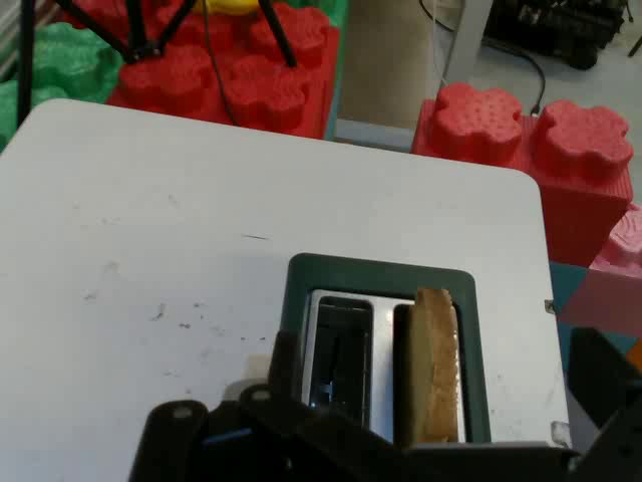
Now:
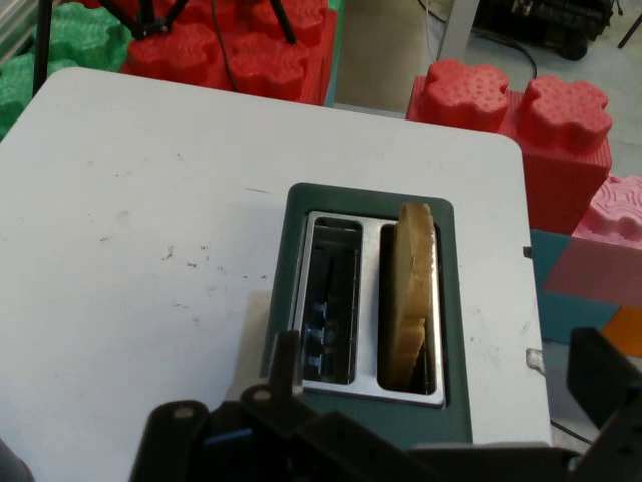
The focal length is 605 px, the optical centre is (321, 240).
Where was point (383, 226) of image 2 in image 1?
[396, 307]
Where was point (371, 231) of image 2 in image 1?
[383, 313]
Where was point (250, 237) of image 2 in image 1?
[247, 292]
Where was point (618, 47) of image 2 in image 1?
[628, 56]
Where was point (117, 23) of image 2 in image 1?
[107, 46]
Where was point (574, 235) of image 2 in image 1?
[591, 267]
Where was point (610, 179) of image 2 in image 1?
[630, 208]
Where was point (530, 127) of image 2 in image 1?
[546, 156]
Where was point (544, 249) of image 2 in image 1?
[559, 281]
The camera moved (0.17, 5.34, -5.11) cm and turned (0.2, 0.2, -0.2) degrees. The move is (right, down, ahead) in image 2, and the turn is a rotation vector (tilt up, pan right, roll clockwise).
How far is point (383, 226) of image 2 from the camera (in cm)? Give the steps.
In image 1: (396, 307)
Lens distortion: small
With the camera's turn undone = (396, 307) rotated by (-0.2, -0.2, 0.2) degrees = (394, 309)
Disparity in y = 309 - 226 = 83 px
Pixels from centre = 309 - 240 = 69 px
Depth = (focal length * move down - pixels from centre * move ahead) / disparity = (605 * 5.34 - 69 * (-5.11)) / 83 = (3230.7 - (-352.59)) / 83 = 3583.29 / 83 = 43.2 cm
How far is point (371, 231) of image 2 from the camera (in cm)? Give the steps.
In image 1: (383, 313)
Lens distortion: small
With the camera's turn undone = (383, 313) rotated by (-0.2, -0.2, 0.2) degrees = (381, 315)
Disparity in y = 315 - 231 = 84 px
Pixels from centre = 315 - 240 = 75 px
Depth = (focal length * move down - pixels from centre * move ahead) / disparity = (605 * 5.34 - 75 * (-5.11)) / 84 = (3230.7 - (-383.25)) / 84 = 3613.95 / 84 = 43.0 cm
